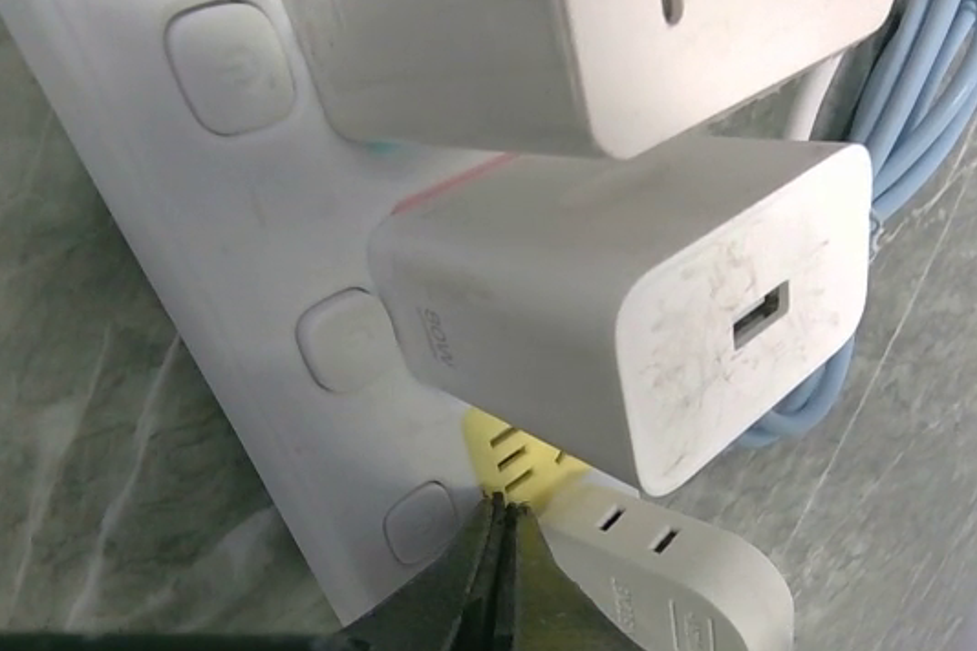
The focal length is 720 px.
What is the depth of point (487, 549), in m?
0.114
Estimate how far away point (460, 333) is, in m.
0.107
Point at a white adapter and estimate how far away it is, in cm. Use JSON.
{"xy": [630, 309], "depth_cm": 7.9}
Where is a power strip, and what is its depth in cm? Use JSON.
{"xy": [247, 225], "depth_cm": 10.6}
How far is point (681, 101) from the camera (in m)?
0.071
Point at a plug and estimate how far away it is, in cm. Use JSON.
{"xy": [690, 591], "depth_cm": 12.8}
